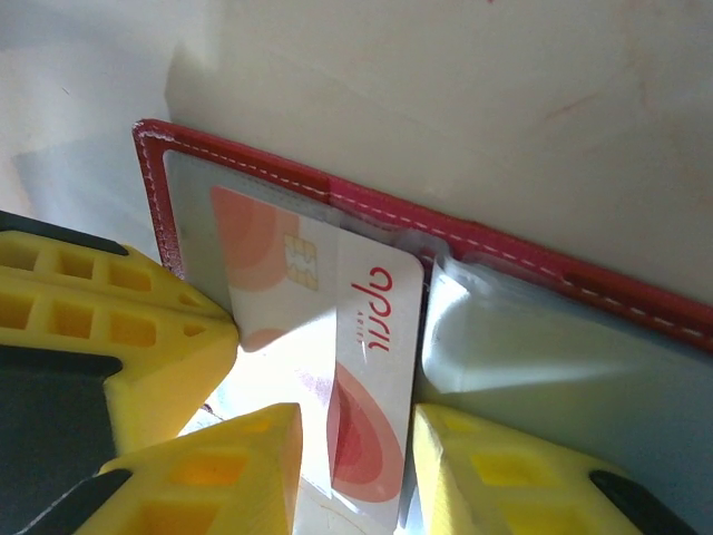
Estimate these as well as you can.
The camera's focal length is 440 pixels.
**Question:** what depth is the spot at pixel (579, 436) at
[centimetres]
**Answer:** 7.0

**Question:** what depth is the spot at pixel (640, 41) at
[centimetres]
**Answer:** 4.6

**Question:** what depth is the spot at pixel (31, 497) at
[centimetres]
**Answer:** 8.9

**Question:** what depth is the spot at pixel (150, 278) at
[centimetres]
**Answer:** 11.4

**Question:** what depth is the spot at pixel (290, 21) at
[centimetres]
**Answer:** 7.1

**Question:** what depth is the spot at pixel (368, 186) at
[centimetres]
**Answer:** 7.7

